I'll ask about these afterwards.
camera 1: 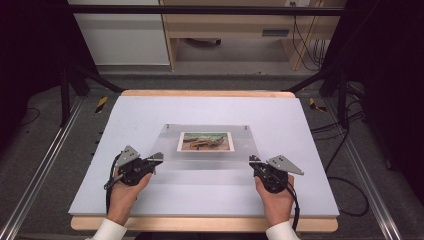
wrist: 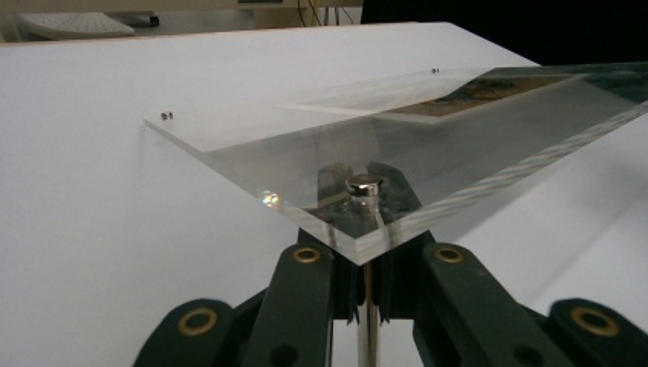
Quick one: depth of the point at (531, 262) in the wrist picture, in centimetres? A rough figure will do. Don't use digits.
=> twenty centimetres
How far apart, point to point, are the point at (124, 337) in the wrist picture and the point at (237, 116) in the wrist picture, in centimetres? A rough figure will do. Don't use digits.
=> seventeen centimetres
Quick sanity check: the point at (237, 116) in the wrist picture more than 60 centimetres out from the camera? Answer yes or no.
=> no
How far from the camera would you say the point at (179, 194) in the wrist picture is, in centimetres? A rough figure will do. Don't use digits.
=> twenty centimetres
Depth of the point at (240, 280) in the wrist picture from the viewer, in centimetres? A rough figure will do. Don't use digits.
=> sixteen centimetres
